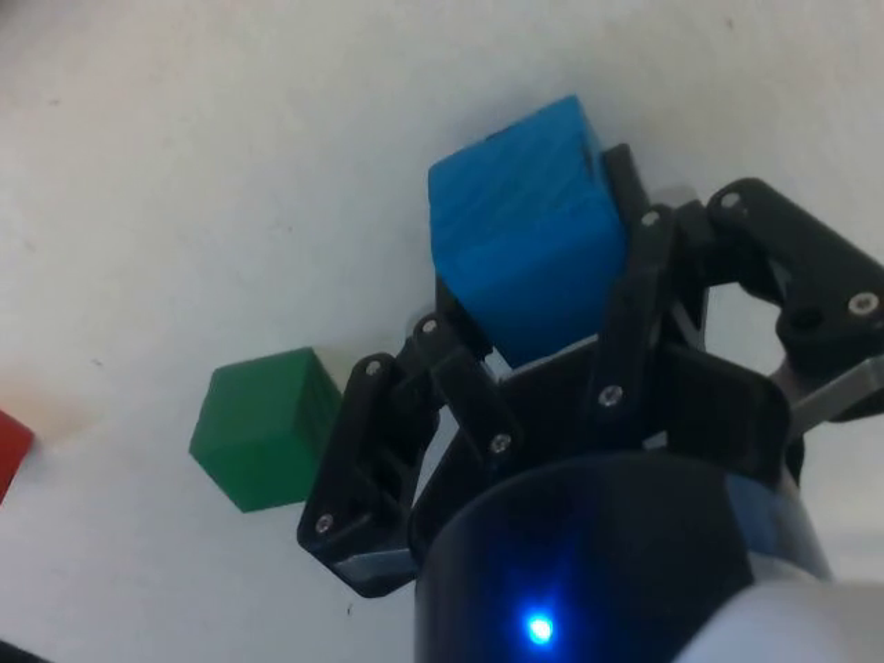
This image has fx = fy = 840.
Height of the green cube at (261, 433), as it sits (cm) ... 5
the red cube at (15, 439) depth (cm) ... 42
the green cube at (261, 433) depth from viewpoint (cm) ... 35
